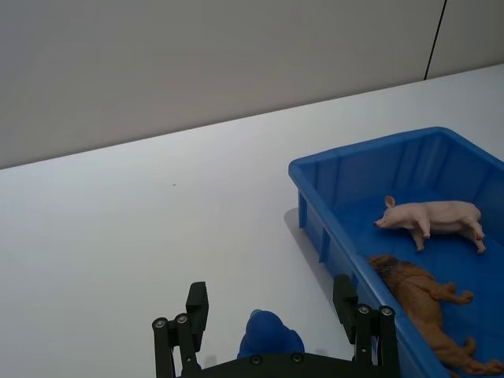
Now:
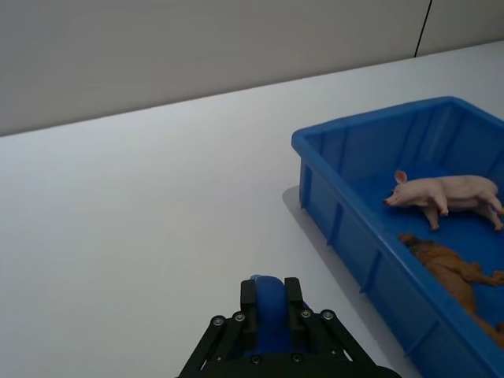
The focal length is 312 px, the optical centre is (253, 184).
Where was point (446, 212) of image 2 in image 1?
[427, 235]
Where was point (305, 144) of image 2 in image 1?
[300, 173]
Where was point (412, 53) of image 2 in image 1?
[422, 76]
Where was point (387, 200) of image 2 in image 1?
[377, 222]
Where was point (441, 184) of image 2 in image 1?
[426, 209]
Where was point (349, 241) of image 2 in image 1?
[335, 260]
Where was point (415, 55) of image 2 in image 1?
[425, 77]
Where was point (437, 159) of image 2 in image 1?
[430, 183]
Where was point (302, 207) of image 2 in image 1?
[300, 227]
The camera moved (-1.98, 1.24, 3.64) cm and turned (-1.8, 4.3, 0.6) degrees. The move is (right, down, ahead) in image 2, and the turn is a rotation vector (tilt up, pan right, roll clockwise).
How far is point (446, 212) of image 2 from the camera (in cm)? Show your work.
Match in image 1: (427, 235)
Lens distortion: small
Without the rotation = (427, 235) rotated by (1.8, -4.3, -0.6) degrees = (397, 222)
Shift in x = 397 - 446 = -49 px
Pixels from centre = 397 - 253 = 144 px
Depth = (focal length * move right - pixels from centre * move ahead) / shift = (312 * (-1.98) - 144 * 3.64) / (-49) = (-617.76 - 524.16) / (-49) = -1141.92 / (-49) = 23.3 cm
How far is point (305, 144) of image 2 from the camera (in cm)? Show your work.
Match in image 1: (300, 173)
Lens distortion: small
Without the rotation = (300, 173) rotated by (1.8, -4.3, -0.6) degrees = (276, 163)
Shift in x = 276 - 305 = -29 px
Pixels from centre = 276 - 253 = 23 px
Depth = (focal length * move right - pixels from centre * move ahead) / shift = (312 * (-1.98) - 23 * 3.64) / (-29) = (-617.76 - 83.72) / (-29) = -701.48 / (-29) = 24.2 cm
